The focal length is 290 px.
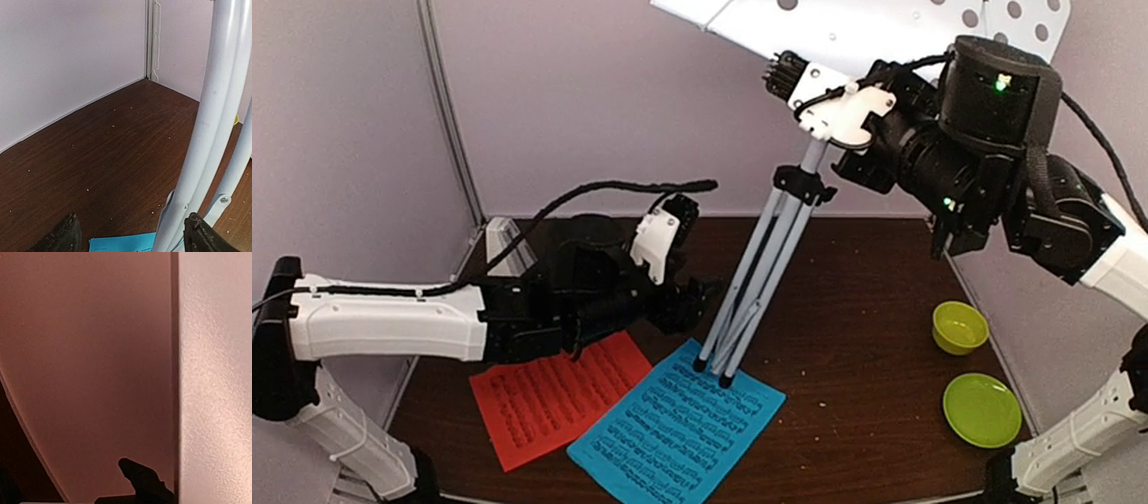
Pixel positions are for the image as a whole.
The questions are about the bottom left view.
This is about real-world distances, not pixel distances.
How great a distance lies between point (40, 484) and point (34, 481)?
0.070ft

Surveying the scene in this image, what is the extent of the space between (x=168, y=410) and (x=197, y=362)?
0.550m

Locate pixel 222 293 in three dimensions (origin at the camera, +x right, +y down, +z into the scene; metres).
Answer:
(0.036, -0.032, 0.101)

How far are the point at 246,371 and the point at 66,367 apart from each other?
0.623 metres

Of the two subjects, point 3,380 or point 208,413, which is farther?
point 3,380

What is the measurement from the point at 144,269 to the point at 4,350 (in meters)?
0.425

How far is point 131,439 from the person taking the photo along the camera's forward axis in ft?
2.210

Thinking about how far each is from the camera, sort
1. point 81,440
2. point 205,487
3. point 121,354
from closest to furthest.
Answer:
point 205,487, point 121,354, point 81,440

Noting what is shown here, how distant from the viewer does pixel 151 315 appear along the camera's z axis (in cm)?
62.0

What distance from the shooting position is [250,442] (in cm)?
9.7

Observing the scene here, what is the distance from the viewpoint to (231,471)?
0.315 ft

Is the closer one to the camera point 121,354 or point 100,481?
point 121,354

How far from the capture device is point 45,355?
70.4cm

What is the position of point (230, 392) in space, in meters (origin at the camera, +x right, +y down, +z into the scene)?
(0.037, 0.005, 0.099)

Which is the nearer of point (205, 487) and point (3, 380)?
point (205, 487)

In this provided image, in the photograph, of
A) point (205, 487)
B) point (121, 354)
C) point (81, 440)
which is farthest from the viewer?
point (81, 440)

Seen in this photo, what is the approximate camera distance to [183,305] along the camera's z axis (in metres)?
0.101

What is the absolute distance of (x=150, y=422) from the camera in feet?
2.147

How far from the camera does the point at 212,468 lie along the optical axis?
9.6cm

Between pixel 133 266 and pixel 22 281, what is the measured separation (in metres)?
0.301

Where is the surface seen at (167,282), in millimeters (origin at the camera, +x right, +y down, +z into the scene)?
(87, -207, 600)

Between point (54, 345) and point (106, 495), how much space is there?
40.2 centimetres

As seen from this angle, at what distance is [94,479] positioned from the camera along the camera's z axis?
719 mm
